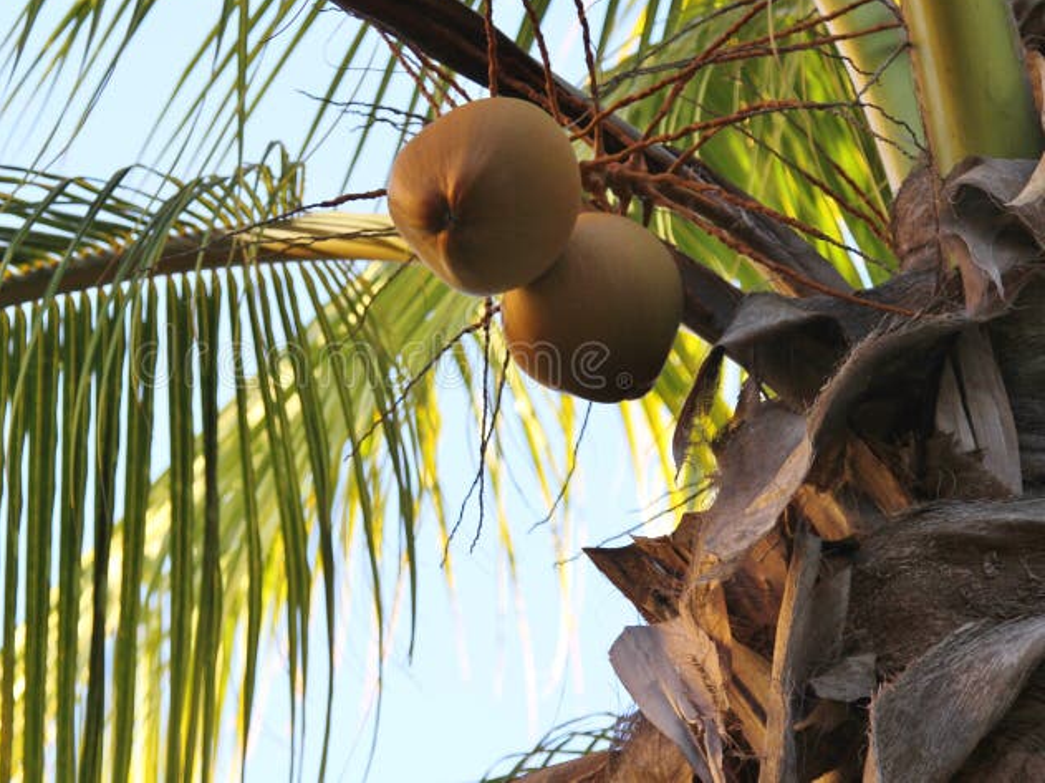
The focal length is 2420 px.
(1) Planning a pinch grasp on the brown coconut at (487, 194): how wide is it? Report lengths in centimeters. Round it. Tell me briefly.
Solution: For the brown coconut at (487, 194), the width is 19 cm.
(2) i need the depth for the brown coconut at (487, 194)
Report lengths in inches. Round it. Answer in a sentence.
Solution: From the viewpoint of this photo, the brown coconut at (487, 194) is 96 in away.
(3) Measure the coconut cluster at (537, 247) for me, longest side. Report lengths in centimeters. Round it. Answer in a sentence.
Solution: Lengthwise, the coconut cluster at (537, 247) comes in at around 35 cm.
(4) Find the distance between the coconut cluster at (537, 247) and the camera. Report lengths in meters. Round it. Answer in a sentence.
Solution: In this image, the depth of the coconut cluster at (537, 247) is roughly 2.48 m.
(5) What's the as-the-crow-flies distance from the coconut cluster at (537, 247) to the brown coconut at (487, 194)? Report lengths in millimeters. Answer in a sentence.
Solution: The vector from the coconut cluster at (537, 247) to the brown coconut at (487, 194) has a length of 82 mm.
